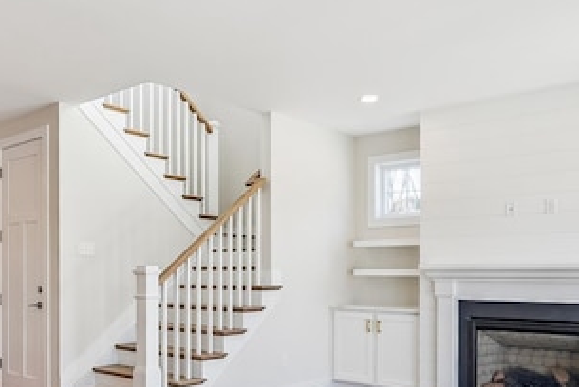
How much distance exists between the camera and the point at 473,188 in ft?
17.8

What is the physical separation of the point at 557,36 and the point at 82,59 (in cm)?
298

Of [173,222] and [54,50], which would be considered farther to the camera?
[173,222]

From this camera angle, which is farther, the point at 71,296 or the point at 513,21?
the point at 71,296

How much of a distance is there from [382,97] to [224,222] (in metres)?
1.66

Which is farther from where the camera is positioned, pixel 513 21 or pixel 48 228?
pixel 48 228

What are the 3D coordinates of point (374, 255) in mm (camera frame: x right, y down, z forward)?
(856, 644, 6482)

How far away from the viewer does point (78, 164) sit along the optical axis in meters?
5.25

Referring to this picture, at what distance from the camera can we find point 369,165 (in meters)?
6.57

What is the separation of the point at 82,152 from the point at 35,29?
1.83m

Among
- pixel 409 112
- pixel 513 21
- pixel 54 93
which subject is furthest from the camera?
pixel 409 112

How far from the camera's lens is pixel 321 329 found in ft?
19.8

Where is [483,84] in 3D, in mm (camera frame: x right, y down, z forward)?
(1447, -812, 4981)

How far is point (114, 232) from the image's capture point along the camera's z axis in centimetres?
553

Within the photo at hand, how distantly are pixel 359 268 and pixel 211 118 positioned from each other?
250 cm

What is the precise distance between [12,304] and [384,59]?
3910mm

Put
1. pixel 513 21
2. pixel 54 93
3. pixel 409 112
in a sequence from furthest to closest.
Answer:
pixel 409 112 > pixel 54 93 > pixel 513 21

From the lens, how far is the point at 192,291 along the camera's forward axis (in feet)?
19.0

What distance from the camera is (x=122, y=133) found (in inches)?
223

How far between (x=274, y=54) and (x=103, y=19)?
3.81 ft

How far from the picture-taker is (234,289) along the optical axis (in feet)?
18.0

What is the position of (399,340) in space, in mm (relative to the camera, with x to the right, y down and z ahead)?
(991, 1354, 5745)

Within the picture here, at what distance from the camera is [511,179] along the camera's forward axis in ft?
17.2
